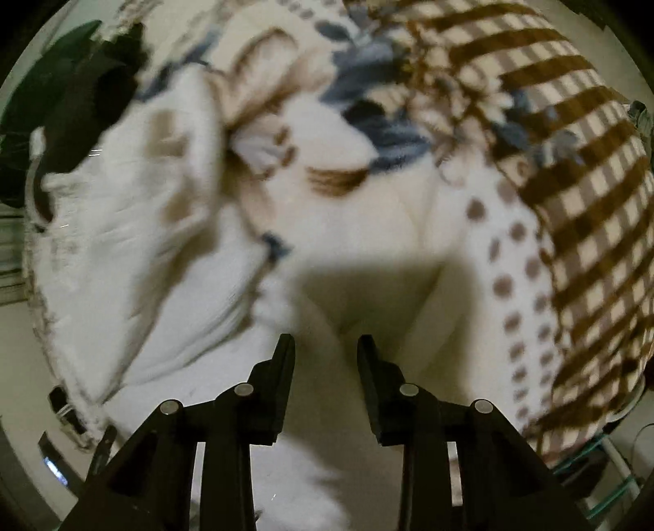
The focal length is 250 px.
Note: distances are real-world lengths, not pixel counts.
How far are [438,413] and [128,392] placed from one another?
20.6cm

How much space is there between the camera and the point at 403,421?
68 mm

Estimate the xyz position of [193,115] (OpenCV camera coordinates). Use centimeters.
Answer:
(-7.6, -9.1, 10.2)

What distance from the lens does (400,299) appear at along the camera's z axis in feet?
0.374

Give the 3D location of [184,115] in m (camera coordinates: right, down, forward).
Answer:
(-0.084, -0.094, 0.103)

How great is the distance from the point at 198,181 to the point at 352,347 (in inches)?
4.39

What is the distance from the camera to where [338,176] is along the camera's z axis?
0.114 meters

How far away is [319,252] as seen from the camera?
11.7cm

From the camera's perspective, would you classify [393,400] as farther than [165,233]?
No

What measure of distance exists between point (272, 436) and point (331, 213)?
0.315ft

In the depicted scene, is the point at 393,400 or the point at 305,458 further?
the point at 305,458

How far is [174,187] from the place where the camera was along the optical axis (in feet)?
0.327

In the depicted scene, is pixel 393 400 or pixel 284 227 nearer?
pixel 393 400

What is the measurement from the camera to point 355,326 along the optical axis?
117 mm

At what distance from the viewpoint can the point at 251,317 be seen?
0.398 feet

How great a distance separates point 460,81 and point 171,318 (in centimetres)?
20.7

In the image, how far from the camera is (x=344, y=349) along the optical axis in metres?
0.115

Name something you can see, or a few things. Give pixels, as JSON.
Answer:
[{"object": "brown checked blanket", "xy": [572, 172]}, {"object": "dotted cloth", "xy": [515, 286]}]
